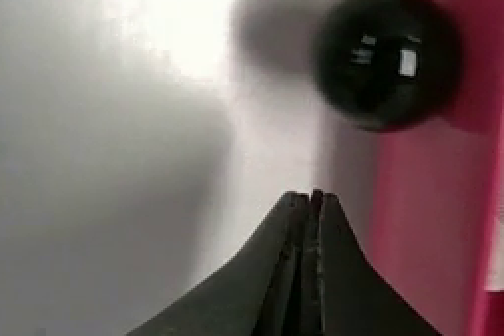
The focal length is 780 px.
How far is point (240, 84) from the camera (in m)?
0.182
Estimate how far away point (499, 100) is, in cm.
14.1
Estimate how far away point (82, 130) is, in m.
0.170
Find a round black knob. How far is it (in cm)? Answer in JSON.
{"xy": [387, 44], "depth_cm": 14.8}
